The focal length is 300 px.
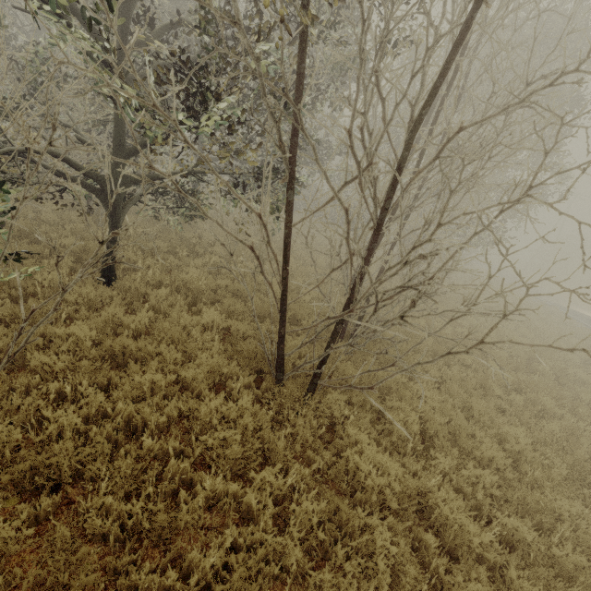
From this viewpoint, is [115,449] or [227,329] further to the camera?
[227,329]

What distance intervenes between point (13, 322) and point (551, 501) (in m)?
9.43

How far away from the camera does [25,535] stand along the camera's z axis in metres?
2.97

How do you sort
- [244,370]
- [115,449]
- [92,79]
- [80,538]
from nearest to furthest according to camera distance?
[80,538], [115,449], [244,370], [92,79]

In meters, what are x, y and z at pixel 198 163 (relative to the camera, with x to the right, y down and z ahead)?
(-1.52, -2.06, 4.62)

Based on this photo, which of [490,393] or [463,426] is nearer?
[463,426]

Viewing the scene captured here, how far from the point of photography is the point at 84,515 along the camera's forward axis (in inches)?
126

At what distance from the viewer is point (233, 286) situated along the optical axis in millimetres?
8492

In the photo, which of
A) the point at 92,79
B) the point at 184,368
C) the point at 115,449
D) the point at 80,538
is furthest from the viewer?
the point at 92,79

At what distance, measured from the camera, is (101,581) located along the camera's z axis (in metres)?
2.69

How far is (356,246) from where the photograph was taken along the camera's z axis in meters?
4.10

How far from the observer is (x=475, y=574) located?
3564 mm

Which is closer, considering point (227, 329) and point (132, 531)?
point (132, 531)

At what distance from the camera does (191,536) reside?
3.35m

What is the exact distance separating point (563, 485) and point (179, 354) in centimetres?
688

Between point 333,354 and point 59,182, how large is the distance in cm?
589

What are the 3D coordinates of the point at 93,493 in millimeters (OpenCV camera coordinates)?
(-2361, 2317, 3457)

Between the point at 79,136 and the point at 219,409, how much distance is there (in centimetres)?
657

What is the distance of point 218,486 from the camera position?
3.71 metres

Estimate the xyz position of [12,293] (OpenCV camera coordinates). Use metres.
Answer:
(-5.43, -0.04, 5.66)

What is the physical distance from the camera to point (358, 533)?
359 centimetres

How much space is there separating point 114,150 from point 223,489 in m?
6.94

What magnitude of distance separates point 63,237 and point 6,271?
2.65 metres
